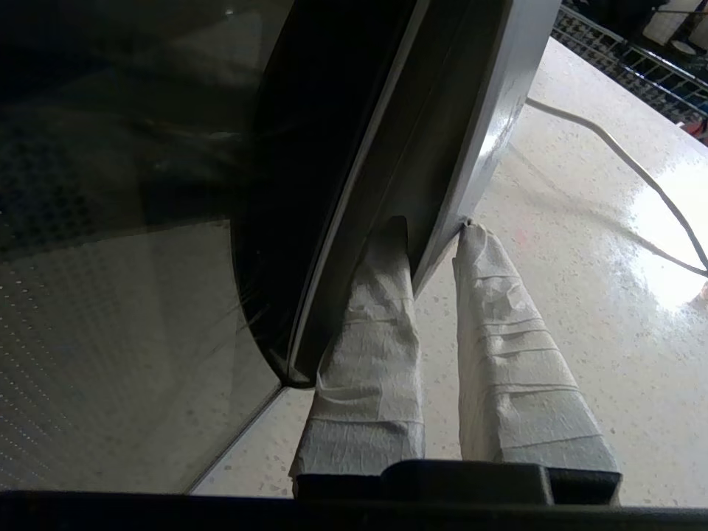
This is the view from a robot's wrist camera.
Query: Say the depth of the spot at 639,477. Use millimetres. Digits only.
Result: 302
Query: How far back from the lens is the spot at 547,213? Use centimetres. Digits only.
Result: 41.7
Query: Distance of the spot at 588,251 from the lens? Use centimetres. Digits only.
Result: 40.5
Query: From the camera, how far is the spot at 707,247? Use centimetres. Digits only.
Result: 43.5
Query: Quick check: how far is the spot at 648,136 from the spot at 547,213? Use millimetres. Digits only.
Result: 205
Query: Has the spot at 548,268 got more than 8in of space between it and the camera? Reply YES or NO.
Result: YES
